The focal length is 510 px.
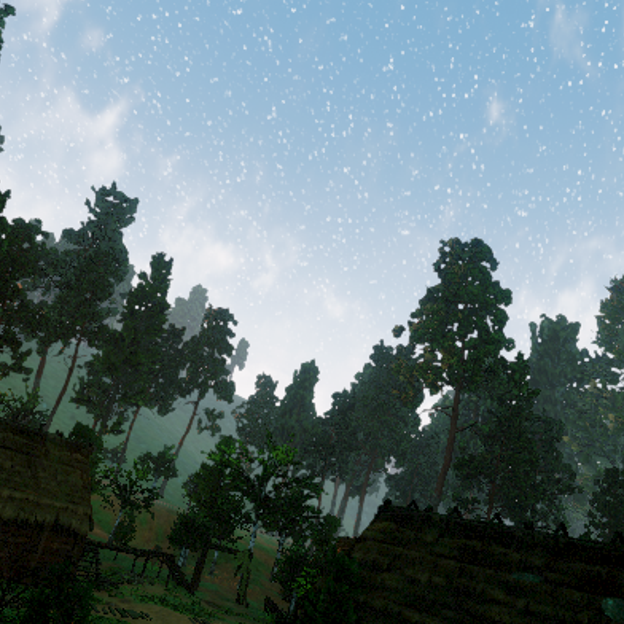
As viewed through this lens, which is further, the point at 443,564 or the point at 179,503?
the point at 179,503

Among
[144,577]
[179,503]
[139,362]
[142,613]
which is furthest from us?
[179,503]

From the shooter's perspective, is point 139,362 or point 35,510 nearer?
point 35,510

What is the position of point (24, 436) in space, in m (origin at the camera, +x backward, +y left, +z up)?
(-28.77, 17.24, -7.50)

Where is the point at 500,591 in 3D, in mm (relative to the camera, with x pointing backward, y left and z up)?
(-16488, -5991, -8998)

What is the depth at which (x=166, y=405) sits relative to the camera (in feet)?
235

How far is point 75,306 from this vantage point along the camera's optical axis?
63251 mm

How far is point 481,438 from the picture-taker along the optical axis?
7294 cm

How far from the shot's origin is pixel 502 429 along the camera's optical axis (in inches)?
2960

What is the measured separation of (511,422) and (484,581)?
5899 centimetres

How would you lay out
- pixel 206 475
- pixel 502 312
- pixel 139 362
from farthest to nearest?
pixel 502 312 > pixel 139 362 > pixel 206 475

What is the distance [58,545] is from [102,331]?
136 ft

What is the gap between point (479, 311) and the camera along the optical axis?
82310 mm

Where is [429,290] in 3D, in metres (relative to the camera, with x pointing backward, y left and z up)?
(-78.89, -17.29, 3.04)

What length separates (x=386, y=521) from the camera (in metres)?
22.1

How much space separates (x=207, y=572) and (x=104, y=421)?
26712mm

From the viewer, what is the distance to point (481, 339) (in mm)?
74174

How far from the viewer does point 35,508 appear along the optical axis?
25.6m

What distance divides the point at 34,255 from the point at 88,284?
8.75 m

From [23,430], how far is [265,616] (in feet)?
64.5

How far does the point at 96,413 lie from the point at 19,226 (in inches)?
1025

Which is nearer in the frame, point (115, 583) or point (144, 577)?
point (115, 583)

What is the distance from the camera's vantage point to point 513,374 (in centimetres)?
7070
